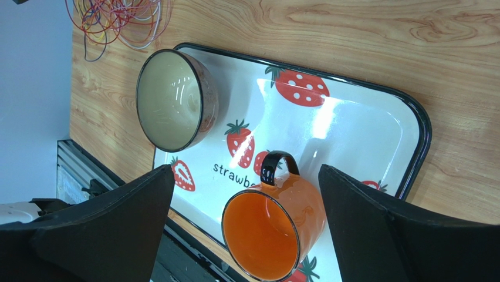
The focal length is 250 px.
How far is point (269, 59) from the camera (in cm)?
30.7
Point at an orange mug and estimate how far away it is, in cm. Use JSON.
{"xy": [273, 214], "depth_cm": 31.5}
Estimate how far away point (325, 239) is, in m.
0.29
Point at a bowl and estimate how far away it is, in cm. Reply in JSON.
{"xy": [176, 90], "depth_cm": 36.8}
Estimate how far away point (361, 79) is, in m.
0.25
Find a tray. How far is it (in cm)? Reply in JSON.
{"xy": [346, 123], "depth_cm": 26.1}
